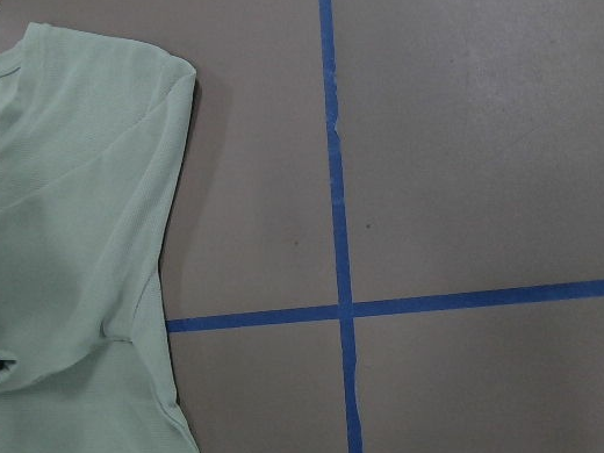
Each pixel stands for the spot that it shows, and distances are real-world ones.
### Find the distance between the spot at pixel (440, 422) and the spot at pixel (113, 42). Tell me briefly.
Best guess: 41.4 cm.

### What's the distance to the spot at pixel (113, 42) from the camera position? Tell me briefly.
Somewhere near 48.7 cm.

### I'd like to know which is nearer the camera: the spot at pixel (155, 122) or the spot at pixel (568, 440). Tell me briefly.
The spot at pixel (568, 440) is in front.

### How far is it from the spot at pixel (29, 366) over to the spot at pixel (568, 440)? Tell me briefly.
That's roughly 40.6 cm.

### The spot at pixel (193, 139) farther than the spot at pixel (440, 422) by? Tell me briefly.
Estimated 10.5 cm.

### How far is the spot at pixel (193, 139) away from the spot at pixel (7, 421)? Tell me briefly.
Somewhere around 27.8 cm.

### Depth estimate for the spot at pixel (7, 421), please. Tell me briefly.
It's about 44.9 cm away.

